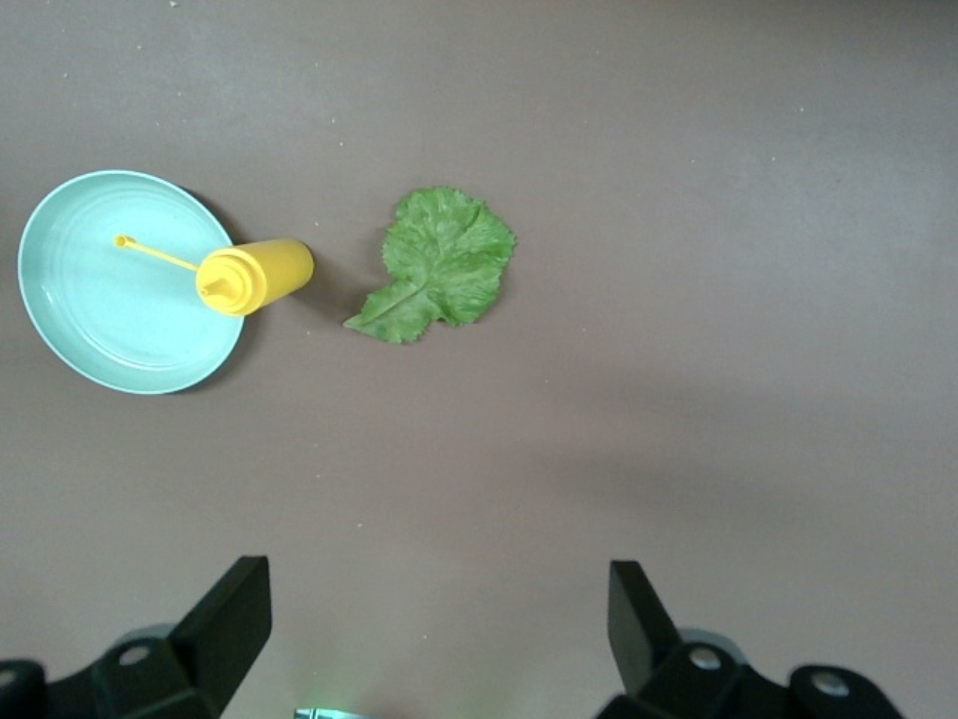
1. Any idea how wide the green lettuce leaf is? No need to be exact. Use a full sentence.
From the image, the width of the green lettuce leaf is estimated at 4 inches.
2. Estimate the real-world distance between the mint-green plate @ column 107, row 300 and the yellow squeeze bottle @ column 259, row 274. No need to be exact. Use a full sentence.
The distance from the mint-green plate to the yellow squeeze bottle is 9 inches.
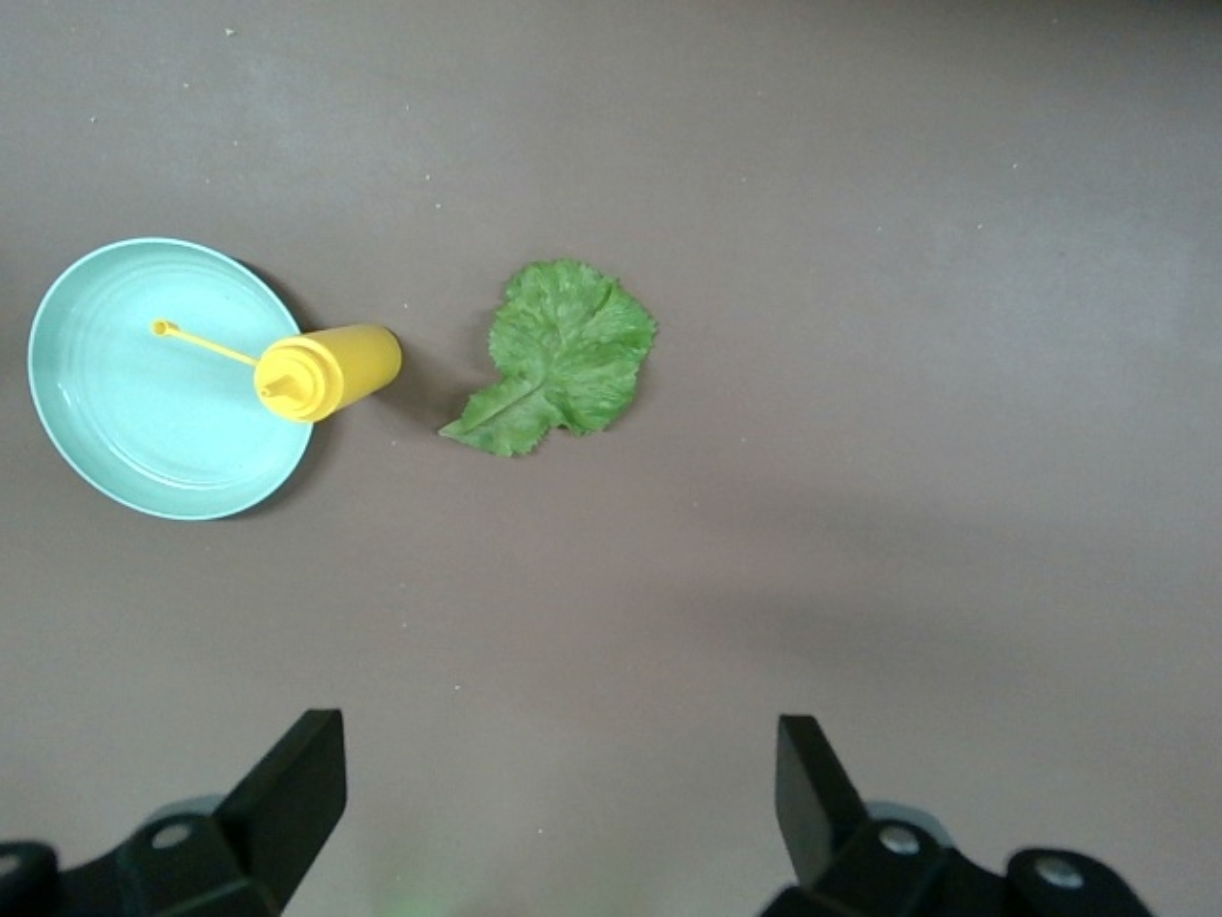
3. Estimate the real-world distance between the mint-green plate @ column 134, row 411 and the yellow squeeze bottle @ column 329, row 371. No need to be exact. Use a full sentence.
The distance from the mint-green plate to the yellow squeeze bottle is 9 inches.
